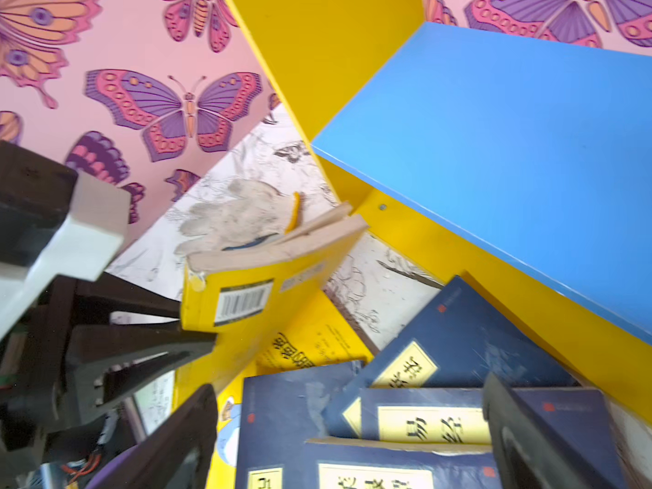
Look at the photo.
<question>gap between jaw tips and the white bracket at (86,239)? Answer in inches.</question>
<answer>4.5in.</answer>
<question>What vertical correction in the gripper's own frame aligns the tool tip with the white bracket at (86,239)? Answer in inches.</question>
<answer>1.2in up.</answer>
